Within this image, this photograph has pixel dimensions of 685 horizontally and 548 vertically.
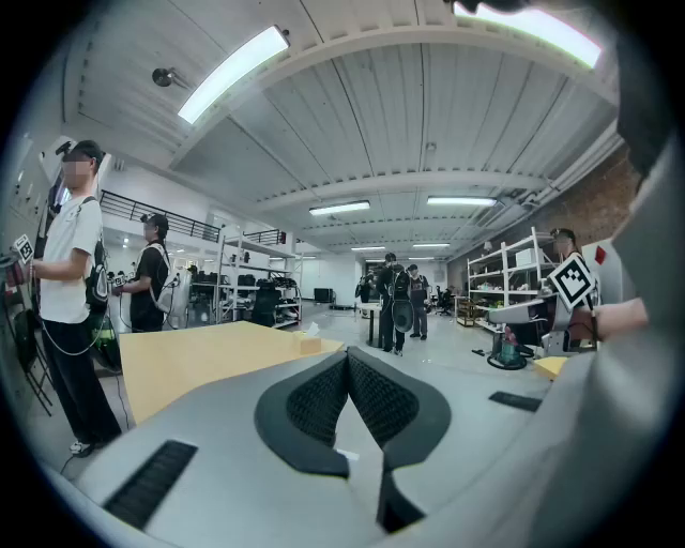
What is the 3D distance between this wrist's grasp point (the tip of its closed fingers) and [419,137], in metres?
2.303

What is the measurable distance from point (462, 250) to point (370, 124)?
18.954 feet

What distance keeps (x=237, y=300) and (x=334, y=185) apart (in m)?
2.567

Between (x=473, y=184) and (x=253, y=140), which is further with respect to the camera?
(x=473, y=184)

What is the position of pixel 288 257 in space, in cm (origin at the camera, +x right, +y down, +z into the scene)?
(-147.8, -43.1, 411.5)

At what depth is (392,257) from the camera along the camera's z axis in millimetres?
2385

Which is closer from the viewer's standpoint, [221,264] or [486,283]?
[221,264]

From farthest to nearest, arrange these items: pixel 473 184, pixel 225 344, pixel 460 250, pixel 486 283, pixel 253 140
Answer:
pixel 460 250 → pixel 486 283 → pixel 473 184 → pixel 253 140 → pixel 225 344

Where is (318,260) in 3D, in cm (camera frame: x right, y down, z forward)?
(-96.5, -48.8, 592.7)

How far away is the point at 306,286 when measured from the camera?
6.138m

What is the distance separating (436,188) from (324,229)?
3.208 m

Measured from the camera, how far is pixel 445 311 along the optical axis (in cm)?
547.2

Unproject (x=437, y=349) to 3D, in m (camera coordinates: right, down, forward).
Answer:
(1.632, 1.336, 2.453)

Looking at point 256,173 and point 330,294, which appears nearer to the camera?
point 256,173

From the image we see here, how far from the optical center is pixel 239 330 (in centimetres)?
103.1

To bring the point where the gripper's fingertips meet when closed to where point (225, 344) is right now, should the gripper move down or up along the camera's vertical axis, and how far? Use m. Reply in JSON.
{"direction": "down", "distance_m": 0.349}

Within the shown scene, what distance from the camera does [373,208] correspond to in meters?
3.383

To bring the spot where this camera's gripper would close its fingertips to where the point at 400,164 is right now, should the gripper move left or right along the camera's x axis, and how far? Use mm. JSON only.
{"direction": "right", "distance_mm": 795}

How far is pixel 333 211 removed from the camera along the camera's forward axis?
9.235 ft

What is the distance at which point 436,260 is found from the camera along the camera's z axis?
5760 millimetres

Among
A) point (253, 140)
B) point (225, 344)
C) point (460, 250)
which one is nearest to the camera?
point (225, 344)

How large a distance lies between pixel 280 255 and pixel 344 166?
99.76 inches

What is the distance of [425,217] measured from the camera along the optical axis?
12.008ft

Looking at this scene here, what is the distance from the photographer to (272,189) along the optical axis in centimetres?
267.3

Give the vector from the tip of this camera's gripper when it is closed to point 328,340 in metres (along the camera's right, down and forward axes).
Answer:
(-0.113, 0.383, 0.884)

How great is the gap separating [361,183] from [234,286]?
8.630 feet

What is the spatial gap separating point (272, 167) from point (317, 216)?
6.243 feet
